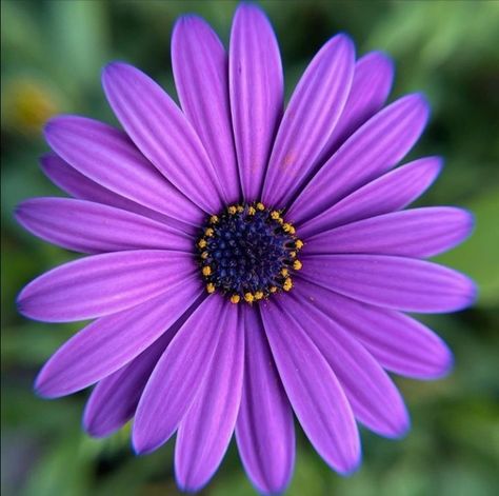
Input: Determine whether the blue-purple disc florets is narrower than 2.6 centimeters.
Output: yes
